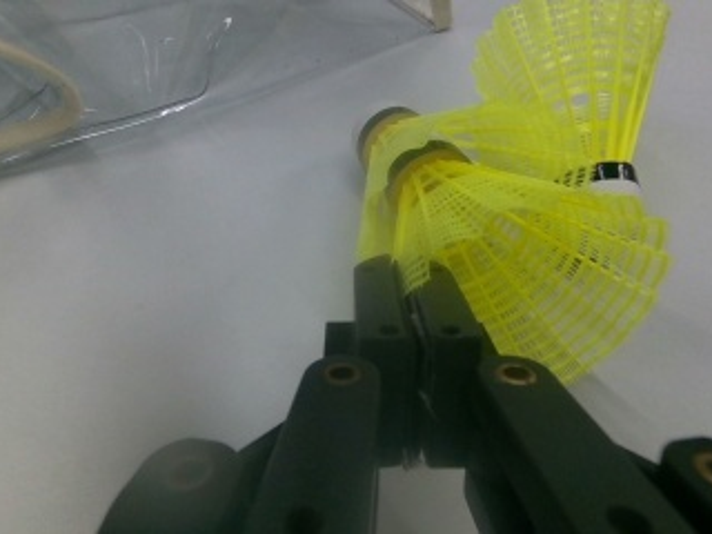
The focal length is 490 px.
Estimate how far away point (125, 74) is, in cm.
22.5
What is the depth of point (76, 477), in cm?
11.5
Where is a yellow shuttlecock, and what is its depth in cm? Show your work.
Location: (566, 50)
Edges: (481, 42), (650, 85)
Size in the image = sqrt((650 - 481)**2 + (85 - 42)**2) = 174 px
True size ~ 5.5 cm
Distance = focal length * true size / size in the image = 490 * 5.5 / 174 = 15.5 cm
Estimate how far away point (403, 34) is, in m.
0.246
